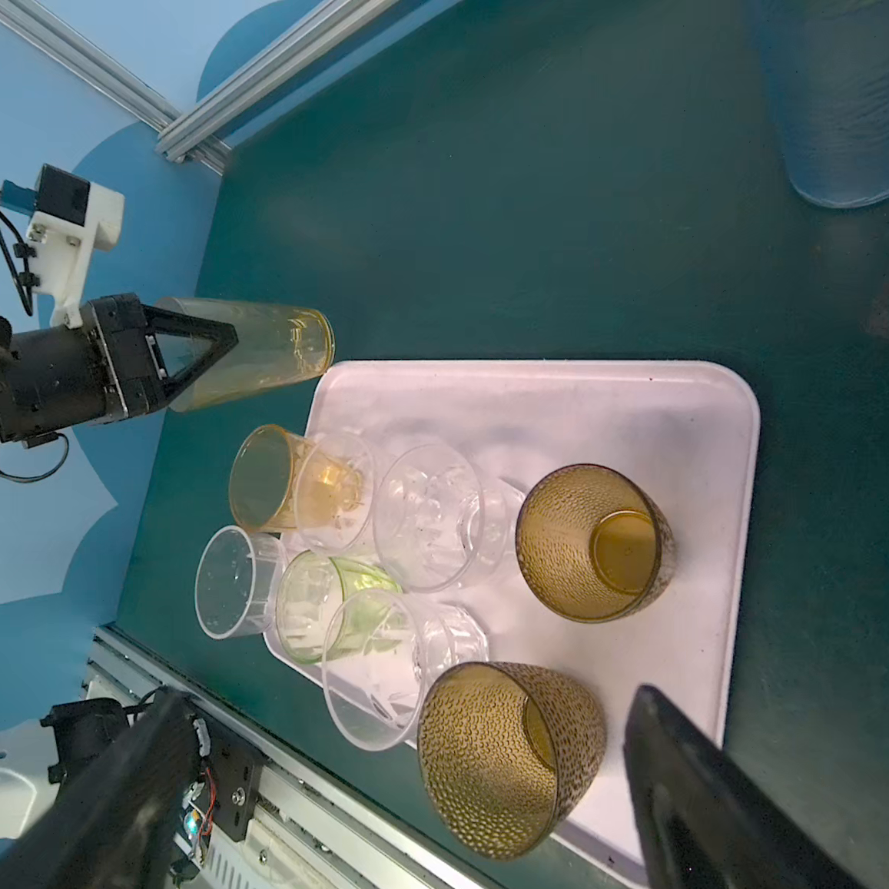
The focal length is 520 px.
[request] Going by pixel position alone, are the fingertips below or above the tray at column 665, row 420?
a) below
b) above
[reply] a) below
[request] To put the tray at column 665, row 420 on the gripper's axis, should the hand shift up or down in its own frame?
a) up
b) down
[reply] b) down
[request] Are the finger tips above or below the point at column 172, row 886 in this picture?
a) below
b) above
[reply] b) above
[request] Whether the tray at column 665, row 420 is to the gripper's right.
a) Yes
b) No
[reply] a) Yes
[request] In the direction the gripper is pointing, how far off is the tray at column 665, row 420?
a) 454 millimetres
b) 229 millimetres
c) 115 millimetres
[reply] b) 229 millimetres
